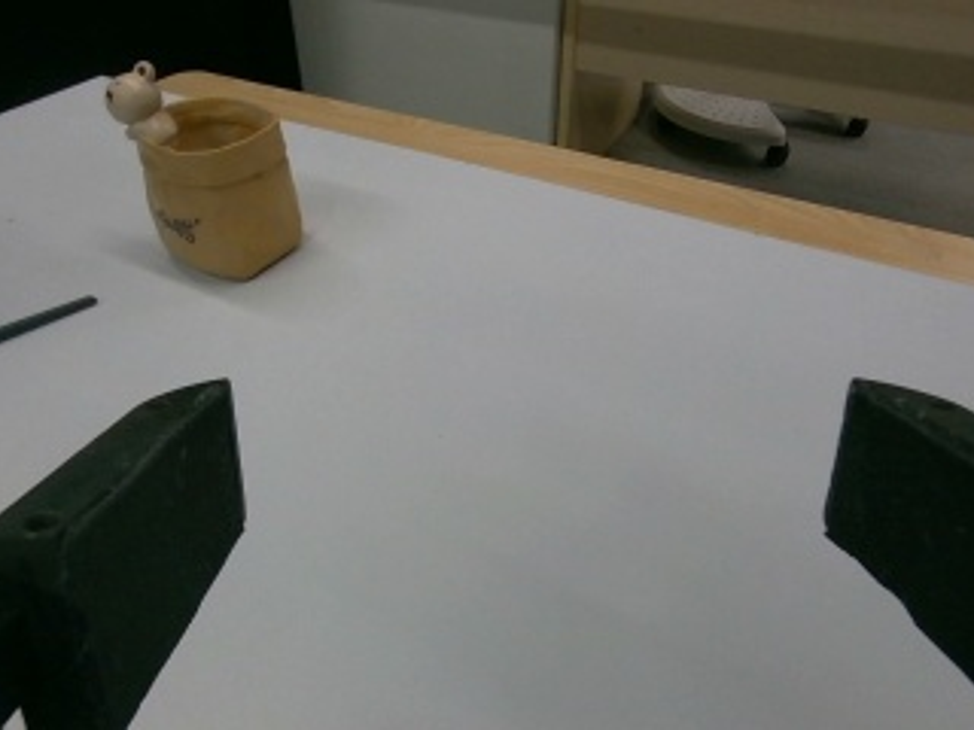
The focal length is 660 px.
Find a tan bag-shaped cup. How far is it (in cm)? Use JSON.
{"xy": [217, 190], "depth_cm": 33.2}
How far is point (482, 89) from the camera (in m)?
1.55
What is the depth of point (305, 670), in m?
0.21
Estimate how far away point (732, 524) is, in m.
0.24
